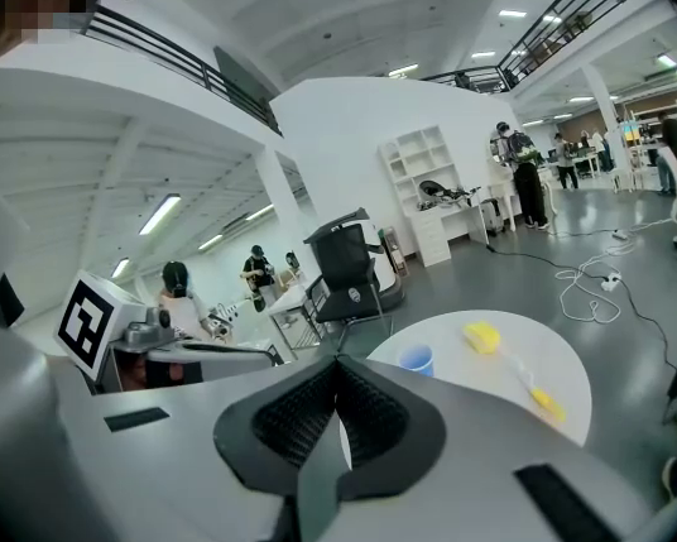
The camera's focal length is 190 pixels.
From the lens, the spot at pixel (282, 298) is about 2.17 m away.
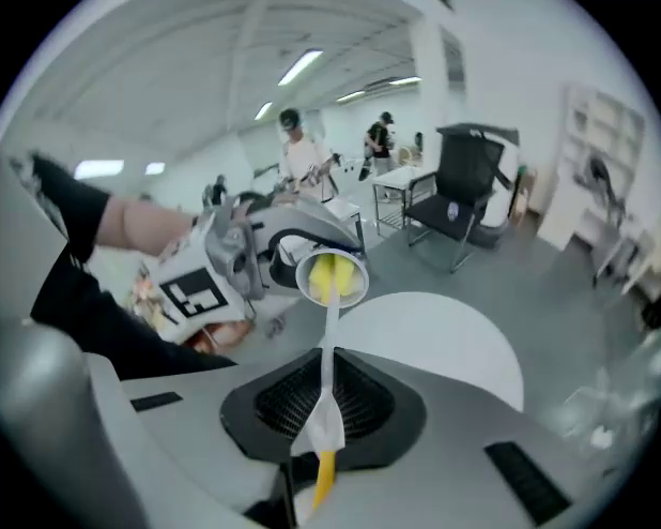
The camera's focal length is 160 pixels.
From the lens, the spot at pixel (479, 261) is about 1.12 m away.
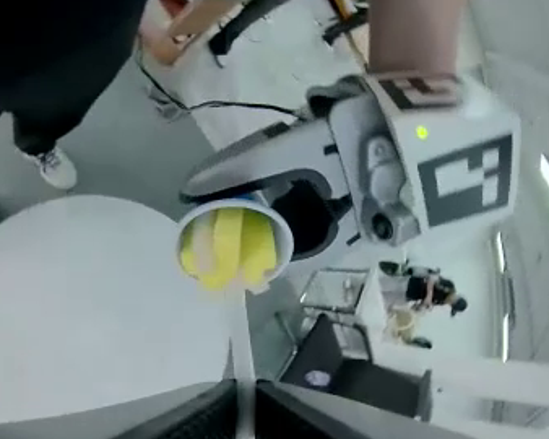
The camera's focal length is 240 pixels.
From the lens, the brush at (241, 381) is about 0.10 m away.
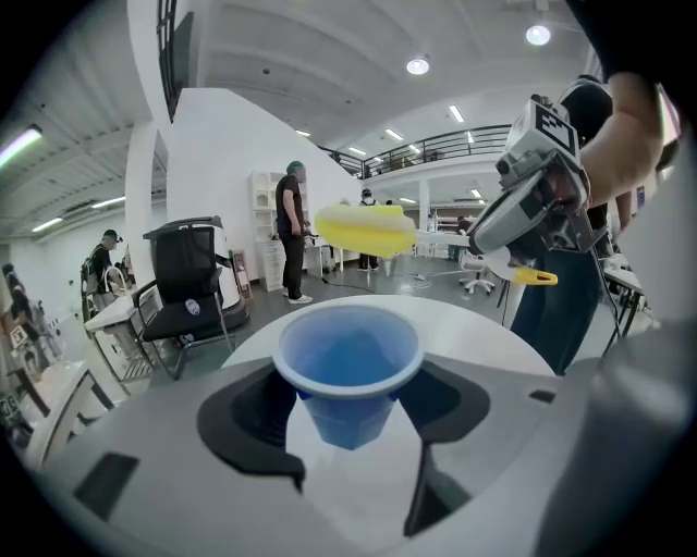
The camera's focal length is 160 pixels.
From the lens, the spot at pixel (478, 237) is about 0.13 m away.
